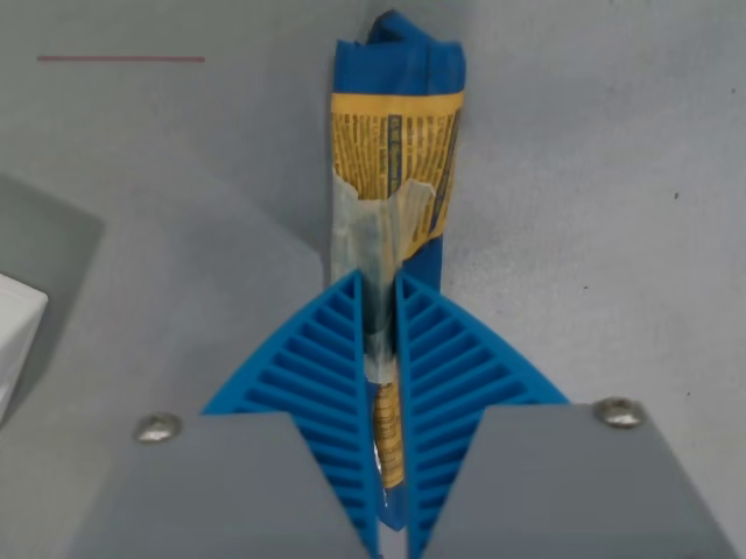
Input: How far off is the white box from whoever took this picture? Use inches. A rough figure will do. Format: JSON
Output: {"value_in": 8}
